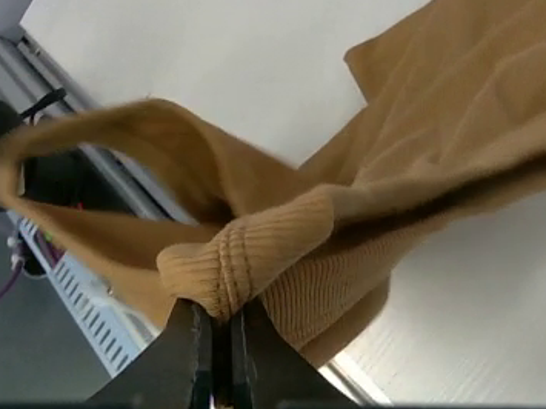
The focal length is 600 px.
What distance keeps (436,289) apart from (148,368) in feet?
1.079

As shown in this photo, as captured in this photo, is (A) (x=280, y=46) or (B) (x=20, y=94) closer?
(A) (x=280, y=46)

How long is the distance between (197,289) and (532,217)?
0.982ft

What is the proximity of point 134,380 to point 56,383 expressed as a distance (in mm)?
538

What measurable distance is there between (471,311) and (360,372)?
84 mm

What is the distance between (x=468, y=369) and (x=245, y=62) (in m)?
0.305

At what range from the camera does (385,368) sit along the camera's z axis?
398mm

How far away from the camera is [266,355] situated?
0.309 feet

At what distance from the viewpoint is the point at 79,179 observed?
0.586 metres

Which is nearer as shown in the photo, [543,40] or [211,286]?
[211,286]

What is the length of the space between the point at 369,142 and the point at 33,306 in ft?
1.309

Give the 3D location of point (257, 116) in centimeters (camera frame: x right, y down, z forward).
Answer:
(-1.3, -7.3, 50.3)

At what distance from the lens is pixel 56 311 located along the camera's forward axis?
58.9 cm

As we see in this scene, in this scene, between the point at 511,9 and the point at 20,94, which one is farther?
the point at 20,94

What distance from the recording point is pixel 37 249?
2.041 ft

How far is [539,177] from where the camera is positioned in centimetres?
33.3

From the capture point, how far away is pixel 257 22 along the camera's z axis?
20.71 inches

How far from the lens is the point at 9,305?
63.2 centimetres

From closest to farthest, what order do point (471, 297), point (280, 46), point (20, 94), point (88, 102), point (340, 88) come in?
1. point (471, 297)
2. point (340, 88)
3. point (280, 46)
4. point (88, 102)
5. point (20, 94)

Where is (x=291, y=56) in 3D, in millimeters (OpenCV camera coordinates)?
(14, -121, 497)

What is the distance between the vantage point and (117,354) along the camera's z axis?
1.732 ft

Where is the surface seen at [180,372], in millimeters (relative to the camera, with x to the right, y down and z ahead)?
(-14, 25, 87)

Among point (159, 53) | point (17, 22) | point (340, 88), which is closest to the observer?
point (340, 88)
